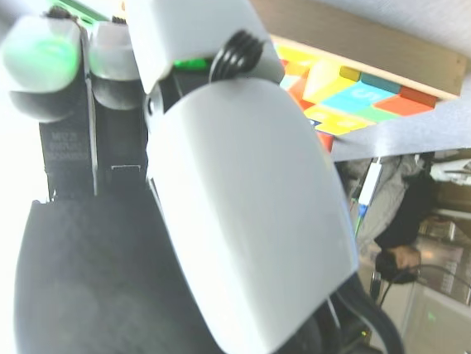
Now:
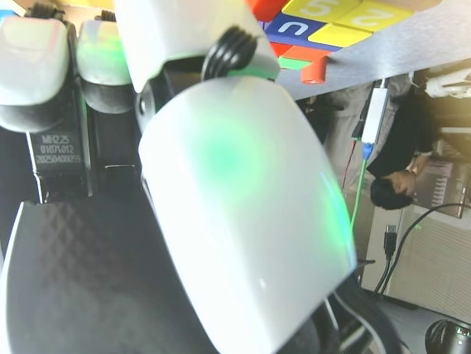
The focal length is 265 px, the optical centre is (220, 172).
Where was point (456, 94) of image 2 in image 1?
[457, 180]
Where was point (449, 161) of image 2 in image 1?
[459, 246]
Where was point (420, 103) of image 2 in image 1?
[431, 185]
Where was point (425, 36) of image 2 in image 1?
[397, 132]
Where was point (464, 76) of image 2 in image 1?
[463, 165]
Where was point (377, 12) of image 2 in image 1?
[348, 121]
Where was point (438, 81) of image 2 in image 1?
[441, 167]
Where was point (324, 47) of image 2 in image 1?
[325, 132]
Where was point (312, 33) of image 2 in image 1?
[317, 124]
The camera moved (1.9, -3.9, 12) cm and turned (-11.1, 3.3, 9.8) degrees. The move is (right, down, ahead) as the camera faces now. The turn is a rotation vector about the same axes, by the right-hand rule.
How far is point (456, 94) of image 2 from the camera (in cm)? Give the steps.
In image 1: (457, 180)
Lens distortion: too large to triangulate
Estimated depth ~ 75.3 cm
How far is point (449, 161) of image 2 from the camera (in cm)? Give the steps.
In image 1: (459, 246)
Lens distortion: too large to triangulate
Estimated depth ~ 153.9 cm
